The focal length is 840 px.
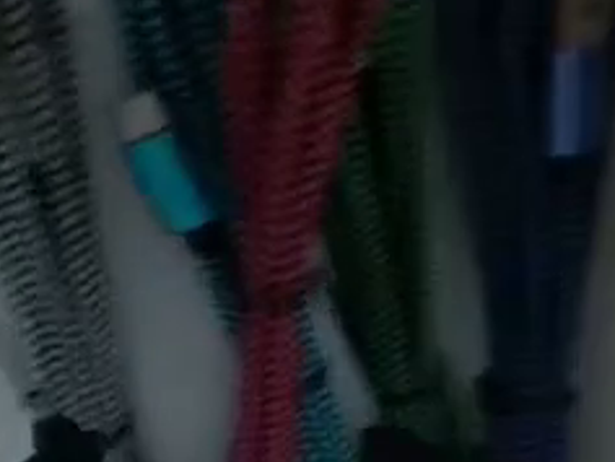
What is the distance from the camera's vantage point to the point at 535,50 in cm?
14.5

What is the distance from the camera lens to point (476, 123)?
0.480 ft

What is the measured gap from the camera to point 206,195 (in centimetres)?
14.1

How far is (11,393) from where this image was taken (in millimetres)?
177

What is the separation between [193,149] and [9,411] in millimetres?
82

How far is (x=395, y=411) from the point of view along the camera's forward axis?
155 mm

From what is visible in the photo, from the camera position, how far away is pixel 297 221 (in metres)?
0.14

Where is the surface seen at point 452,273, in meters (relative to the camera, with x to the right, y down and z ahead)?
(0.026, 0.008, 0.163)

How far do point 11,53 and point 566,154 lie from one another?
9.0cm

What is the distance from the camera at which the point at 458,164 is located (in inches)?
6.07

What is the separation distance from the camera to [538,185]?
0.15 meters

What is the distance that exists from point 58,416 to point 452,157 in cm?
8.5

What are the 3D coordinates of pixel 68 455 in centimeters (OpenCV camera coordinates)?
(-2.6, 2.4, 8.7)

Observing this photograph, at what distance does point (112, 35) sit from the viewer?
142 mm

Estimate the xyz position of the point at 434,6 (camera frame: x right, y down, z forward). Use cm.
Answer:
(2.0, -3.6, 14.6)
